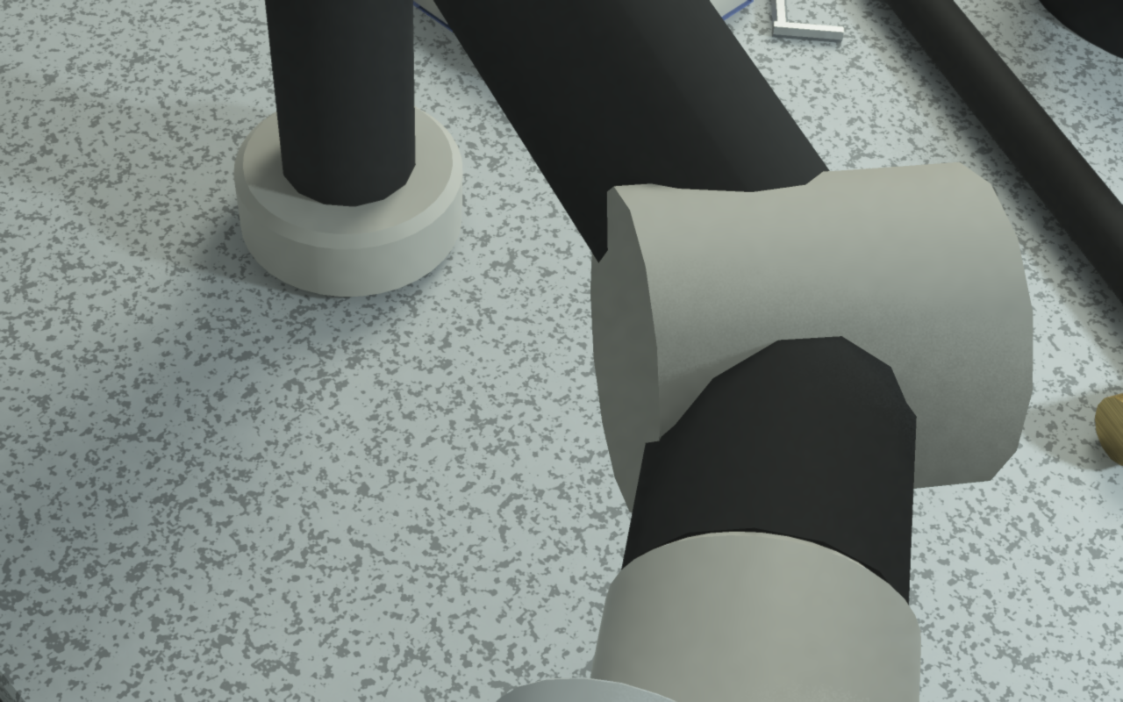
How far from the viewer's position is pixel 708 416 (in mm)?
280

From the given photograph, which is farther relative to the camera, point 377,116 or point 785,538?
point 377,116

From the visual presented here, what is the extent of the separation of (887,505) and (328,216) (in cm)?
35.4

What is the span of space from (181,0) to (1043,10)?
42.2cm

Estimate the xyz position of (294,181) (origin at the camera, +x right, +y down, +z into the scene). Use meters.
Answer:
(-0.104, -0.066, 0.589)

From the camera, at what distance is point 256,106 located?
0.674 metres

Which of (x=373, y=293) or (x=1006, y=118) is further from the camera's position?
(x=1006, y=118)

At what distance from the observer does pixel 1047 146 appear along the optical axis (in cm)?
65.2

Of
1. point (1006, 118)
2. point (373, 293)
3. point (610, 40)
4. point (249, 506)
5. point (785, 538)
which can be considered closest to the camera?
point (785, 538)

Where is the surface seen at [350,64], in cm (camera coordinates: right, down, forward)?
(-7.4, -10.1, 53.5)

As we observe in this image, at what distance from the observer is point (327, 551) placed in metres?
0.528

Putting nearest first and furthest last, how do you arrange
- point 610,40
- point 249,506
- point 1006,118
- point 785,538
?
point 785,538 < point 610,40 < point 249,506 < point 1006,118

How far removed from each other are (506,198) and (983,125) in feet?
0.722

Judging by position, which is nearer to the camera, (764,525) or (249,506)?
(764,525)

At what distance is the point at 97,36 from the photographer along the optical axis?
2.289ft

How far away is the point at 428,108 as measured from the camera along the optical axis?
0.680 meters

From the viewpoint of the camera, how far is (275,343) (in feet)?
1.924

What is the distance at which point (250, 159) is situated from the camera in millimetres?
601

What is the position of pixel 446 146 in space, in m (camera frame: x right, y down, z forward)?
(-0.047, -0.083, 0.613)

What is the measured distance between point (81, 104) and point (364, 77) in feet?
0.619

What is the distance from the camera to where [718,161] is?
1.012 feet

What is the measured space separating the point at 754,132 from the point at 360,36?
0.818 ft

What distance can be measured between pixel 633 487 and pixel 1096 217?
381mm
